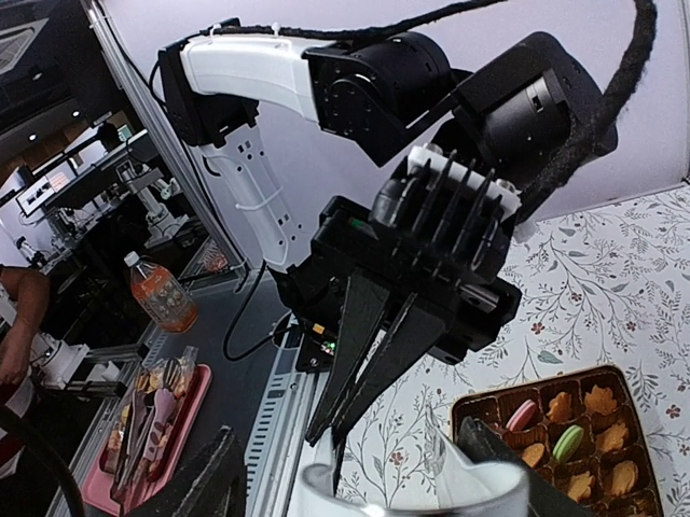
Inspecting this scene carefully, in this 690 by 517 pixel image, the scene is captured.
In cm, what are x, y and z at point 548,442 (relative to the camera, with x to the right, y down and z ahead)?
(18.7, 17.2, 27.5)

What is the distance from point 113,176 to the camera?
2.659ft

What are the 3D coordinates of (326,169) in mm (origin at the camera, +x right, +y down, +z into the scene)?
(-38, -163, 681)

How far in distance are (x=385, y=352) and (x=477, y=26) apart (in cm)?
55.2

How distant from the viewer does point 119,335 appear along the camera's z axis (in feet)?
8.39

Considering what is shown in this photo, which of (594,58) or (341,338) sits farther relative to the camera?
(594,58)

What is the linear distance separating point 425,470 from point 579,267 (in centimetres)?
35.6

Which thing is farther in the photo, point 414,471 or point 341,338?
point 414,471

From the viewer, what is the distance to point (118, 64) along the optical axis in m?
0.56

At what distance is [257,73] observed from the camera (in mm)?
246

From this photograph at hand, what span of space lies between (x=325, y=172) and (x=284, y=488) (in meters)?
0.54

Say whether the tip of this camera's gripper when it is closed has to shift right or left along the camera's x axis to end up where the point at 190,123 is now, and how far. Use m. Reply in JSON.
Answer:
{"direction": "left", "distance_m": 0.164}

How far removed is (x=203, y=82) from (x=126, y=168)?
0.67m

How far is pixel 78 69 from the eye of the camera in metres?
0.61

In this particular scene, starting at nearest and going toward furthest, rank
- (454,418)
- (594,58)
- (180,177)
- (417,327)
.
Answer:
1. (417,327)
2. (454,418)
3. (594,58)
4. (180,177)

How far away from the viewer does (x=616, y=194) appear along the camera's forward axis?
1.940 feet

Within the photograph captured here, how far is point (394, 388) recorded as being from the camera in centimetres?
44.5

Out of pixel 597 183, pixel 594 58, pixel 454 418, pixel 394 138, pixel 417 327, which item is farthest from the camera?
pixel 597 183

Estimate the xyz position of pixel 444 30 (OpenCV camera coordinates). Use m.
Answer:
(0.154, -0.353, 0.487)

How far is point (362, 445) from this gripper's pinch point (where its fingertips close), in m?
0.34

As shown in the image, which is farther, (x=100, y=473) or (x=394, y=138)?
(x=100, y=473)

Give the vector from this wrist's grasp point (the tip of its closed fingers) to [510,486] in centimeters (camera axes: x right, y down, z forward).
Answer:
(3.3, -0.4, -3.2)

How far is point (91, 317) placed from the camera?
8.880 ft

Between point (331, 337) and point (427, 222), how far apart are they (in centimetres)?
47.7

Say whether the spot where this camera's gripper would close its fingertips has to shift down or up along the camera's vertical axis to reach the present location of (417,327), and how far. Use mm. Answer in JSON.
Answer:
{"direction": "up", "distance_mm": 24}

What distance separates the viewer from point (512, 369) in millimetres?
393

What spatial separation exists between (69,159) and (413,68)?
172.53 inches
